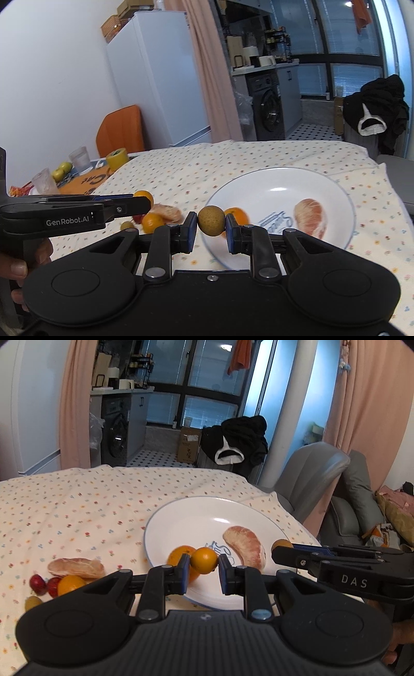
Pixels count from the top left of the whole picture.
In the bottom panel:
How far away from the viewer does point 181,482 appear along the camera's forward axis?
1.438 ft

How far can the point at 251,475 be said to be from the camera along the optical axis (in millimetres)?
1320

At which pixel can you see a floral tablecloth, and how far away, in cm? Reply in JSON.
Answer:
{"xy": [77, 508], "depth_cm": 28.7}

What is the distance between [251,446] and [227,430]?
182 mm

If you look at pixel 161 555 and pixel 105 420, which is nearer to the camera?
pixel 161 555

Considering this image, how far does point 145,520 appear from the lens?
0.30 m

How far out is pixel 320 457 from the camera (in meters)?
0.92

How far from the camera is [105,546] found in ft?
0.79

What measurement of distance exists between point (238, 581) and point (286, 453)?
125.6cm

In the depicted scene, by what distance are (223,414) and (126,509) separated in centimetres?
260.8

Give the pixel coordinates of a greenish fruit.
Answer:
[32, 602]

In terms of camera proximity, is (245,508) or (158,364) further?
(158,364)

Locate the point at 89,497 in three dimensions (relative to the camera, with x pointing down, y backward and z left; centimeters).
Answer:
(-2.8, -31.8, 21.9)

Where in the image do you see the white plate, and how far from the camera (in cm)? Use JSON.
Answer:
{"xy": [196, 510], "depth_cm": 30.9}

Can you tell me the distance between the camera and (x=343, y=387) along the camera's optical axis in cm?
71.3

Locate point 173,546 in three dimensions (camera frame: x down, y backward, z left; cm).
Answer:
(4.5, -25.7, 4.2)

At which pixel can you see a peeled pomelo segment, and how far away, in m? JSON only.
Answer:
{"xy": [246, 546], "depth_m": 0.270}

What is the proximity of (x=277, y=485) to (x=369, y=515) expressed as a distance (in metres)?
0.72

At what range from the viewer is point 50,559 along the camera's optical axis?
0.19m

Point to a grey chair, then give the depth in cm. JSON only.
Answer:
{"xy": [313, 474], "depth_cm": 95.1}

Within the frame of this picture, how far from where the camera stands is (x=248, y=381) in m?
2.06

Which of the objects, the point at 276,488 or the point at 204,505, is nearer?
the point at 204,505
